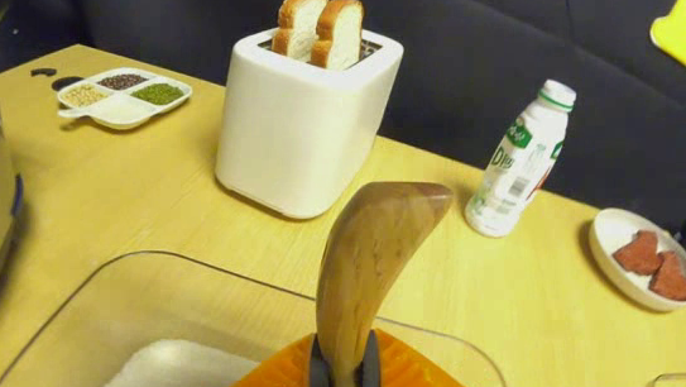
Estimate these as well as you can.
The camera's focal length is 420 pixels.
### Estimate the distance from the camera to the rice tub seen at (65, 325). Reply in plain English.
The range from the camera to the rice tub seen at (65, 325) is 22.3 cm.

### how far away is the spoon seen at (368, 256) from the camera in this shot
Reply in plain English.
The scene depth at the spoon seen at (368, 256) is 10.9 cm.

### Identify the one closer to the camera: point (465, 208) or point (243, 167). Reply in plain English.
For point (465, 208) versus point (243, 167), closer to the camera is point (243, 167).

